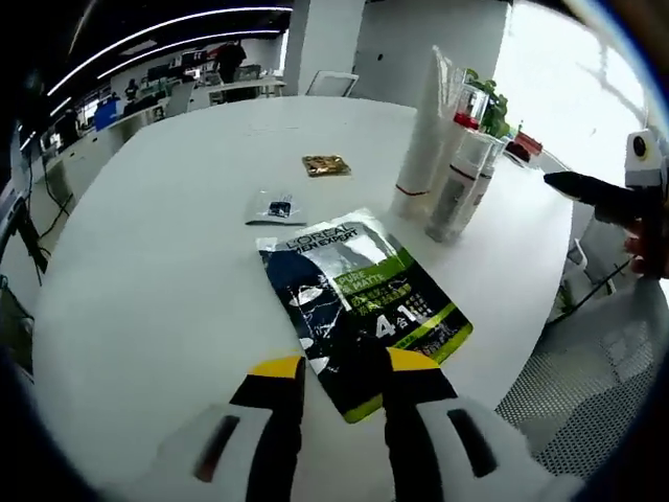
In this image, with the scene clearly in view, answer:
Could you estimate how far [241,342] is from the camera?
0.423ft

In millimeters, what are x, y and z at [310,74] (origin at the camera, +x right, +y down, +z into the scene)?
(-353, -2142, 2060)

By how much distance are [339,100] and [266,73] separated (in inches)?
196.46

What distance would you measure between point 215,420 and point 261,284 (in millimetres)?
122

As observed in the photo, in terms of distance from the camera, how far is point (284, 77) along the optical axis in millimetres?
2286

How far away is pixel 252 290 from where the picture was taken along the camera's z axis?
158mm

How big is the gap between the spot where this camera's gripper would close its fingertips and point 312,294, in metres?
0.044

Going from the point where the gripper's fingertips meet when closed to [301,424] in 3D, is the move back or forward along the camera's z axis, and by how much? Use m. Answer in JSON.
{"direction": "back", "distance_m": 0.026}

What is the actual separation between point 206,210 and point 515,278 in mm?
369

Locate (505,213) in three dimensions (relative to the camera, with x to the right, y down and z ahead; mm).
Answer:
(297, -66, 312)

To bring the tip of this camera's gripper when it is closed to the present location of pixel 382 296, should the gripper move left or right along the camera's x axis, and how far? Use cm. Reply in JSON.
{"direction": "right", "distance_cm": 3.5}

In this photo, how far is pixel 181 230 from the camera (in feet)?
0.622

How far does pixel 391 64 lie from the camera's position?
2253 mm

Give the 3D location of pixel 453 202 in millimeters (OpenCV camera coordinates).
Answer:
(108, -46, 188)

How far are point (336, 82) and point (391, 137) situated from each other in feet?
2.925

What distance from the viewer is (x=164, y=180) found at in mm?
255

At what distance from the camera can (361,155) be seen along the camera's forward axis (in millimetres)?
362

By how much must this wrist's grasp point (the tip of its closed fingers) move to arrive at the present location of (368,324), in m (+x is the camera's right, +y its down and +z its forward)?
(0.023, 0.001, 0.024)

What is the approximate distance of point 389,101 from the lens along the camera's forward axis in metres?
2.616

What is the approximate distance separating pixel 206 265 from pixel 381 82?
3535 millimetres

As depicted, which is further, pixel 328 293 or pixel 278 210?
pixel 278 210

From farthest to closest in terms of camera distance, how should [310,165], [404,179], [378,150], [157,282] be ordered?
[378,150] → [310,165] → [404,179] → [157,282]

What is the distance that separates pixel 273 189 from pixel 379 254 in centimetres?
15.3

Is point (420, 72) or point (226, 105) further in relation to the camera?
point (420, 72)

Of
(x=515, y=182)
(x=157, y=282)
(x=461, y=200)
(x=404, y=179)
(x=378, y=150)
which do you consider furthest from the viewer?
(x=515, y=182)

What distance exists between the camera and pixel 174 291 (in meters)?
0.143

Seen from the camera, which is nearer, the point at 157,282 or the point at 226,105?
the point at 157,282
